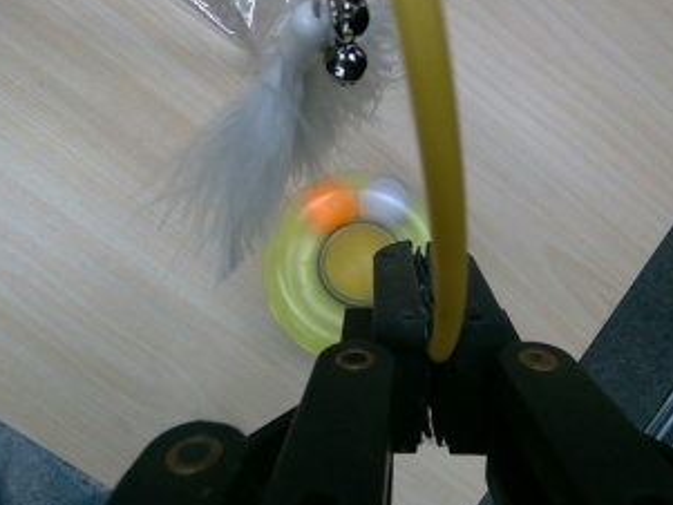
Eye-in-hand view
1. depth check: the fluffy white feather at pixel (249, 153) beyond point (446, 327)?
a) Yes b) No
a) Yes
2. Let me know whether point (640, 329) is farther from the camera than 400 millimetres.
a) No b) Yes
b) Yes
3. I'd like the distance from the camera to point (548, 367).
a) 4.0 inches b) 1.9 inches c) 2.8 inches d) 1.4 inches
c) 2.8 inches
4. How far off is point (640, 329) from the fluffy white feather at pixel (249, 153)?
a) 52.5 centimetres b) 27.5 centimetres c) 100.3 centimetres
c) 100.3 centimetres
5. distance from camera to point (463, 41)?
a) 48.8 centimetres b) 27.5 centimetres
b) 27.5 centimetres
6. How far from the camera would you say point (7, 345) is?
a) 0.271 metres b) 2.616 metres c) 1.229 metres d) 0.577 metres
a) 0.271 metres
